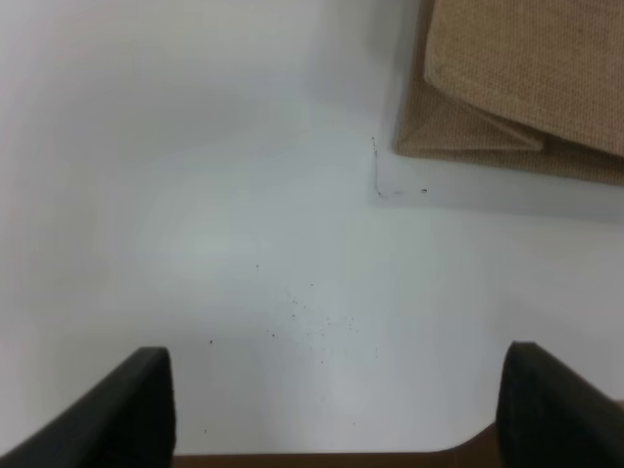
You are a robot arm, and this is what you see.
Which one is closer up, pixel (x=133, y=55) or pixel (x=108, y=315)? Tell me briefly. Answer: Of pixel (x=133, y=55) and pixel (x=108, y=315), the lower depth value goes to pixel (x=108, y=315).
